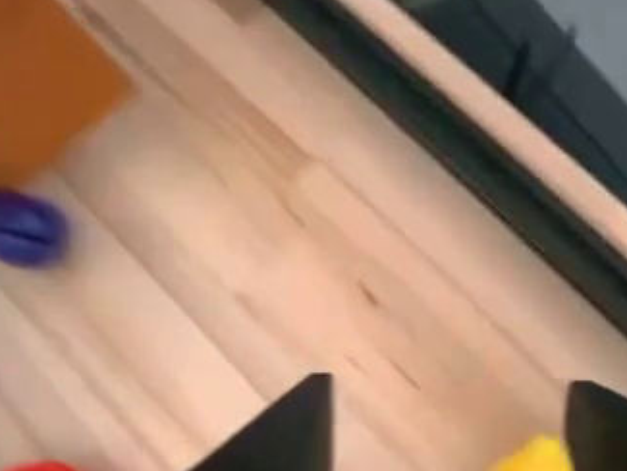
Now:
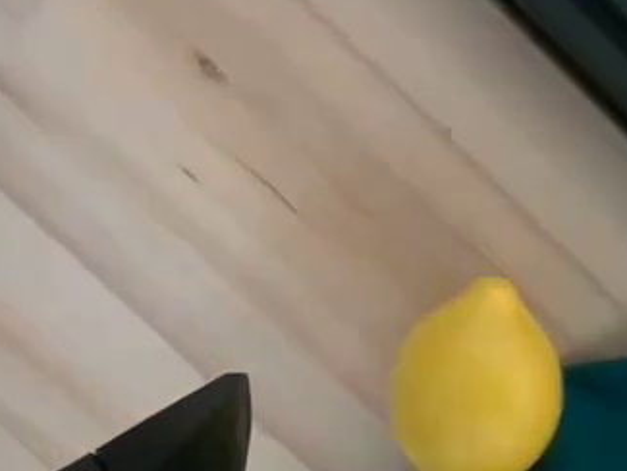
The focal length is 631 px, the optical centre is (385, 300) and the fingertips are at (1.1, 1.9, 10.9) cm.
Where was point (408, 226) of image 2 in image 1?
[487, 399]
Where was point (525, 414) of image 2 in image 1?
out of view
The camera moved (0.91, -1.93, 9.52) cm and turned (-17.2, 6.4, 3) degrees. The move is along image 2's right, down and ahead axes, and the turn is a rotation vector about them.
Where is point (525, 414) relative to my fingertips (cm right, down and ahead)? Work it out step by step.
Match in image 1: out of view, so can't triangulate
Depth by eye ~ 15.6 cm
Right of the camera = (x - centre x) * depth / focal length = (525 - 385) * 15.6 / 631 = 3.5 cm
Down from the camera = (y - centre y) * depth / focal length = (414 - 300) * 15.6 / 631 = 2.8 cm
From the fingertips = (right, down, depth) - fingertips = (3.5, 2.8, 15.6) - (1.1, 1.9, 10.9) = (2.4, 0.9, 4.7) cm
Between the fingers? no
